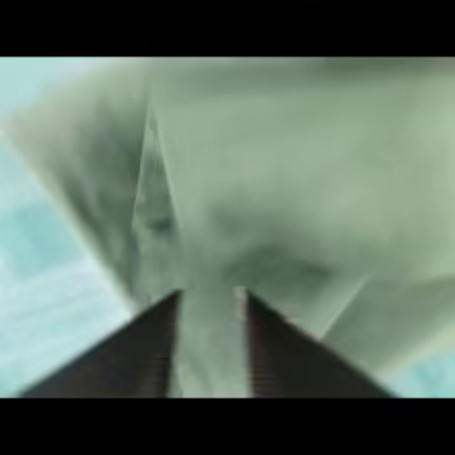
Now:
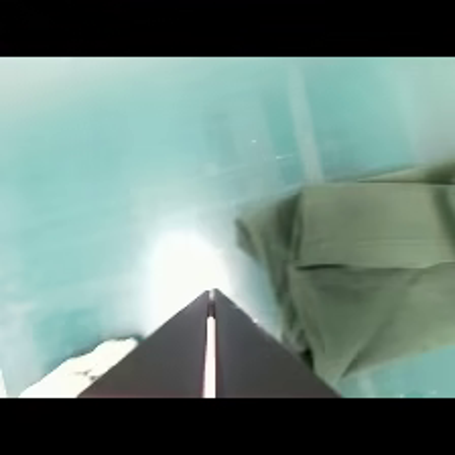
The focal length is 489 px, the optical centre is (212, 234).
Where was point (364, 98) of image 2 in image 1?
out of view
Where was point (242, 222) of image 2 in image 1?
out of view
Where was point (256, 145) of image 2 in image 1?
out of view
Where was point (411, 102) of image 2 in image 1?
out of view
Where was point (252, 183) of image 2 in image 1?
out of view
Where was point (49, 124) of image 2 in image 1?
out of view
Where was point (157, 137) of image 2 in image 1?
out of view
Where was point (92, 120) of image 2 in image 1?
out of view
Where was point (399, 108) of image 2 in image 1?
out of view
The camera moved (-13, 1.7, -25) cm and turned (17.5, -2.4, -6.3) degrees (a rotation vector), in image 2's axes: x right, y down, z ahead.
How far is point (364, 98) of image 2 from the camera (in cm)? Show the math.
Same point in image 1: out of view, so can't triangulate
Depth by eye ≈ 51.2 cm
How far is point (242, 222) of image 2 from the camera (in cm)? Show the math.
Same point in image 1: out of view, so can't triangulate
Depth by eye ≈ 50.6 cm
